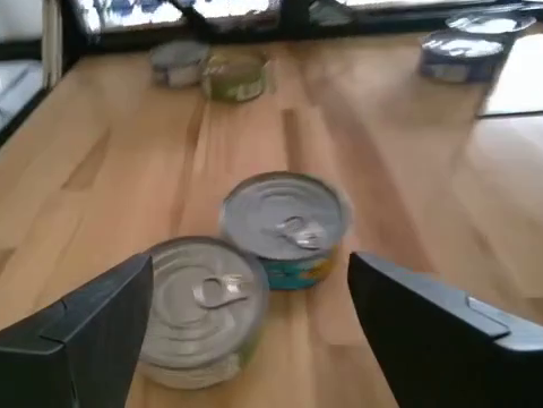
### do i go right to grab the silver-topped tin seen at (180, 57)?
Nope

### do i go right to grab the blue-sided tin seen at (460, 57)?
Yep

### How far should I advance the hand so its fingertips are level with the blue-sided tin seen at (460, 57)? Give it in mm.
Approx. 346 millimeters.

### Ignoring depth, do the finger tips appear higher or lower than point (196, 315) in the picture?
In the picture, the finger tips appear higher than point (196, 315).

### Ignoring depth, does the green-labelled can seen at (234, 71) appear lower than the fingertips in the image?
Nope.

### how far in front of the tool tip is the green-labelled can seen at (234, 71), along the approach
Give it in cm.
Looks like 36.1 centimeters.

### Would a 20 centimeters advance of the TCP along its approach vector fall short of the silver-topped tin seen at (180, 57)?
Yep

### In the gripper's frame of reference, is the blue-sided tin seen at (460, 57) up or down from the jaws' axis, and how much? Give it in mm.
It's 67 millimeters up in the gripper's frame.

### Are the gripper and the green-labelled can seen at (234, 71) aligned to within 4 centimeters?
Nope

